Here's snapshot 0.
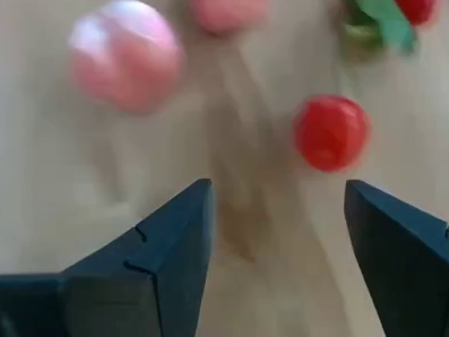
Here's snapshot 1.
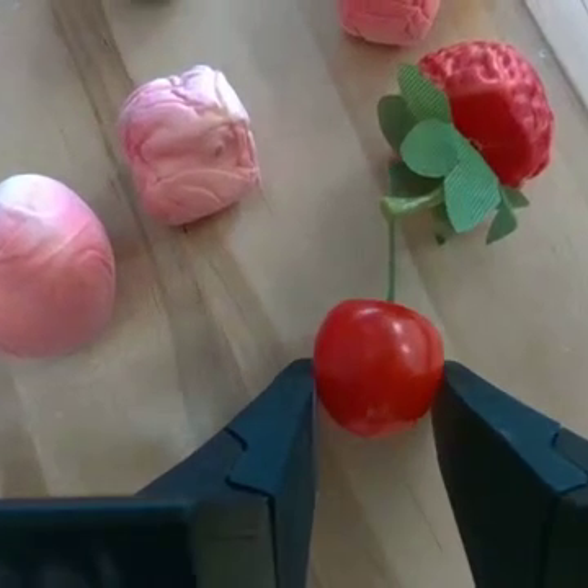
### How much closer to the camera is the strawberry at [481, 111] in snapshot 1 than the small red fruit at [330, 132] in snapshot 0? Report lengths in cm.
2.0 cm

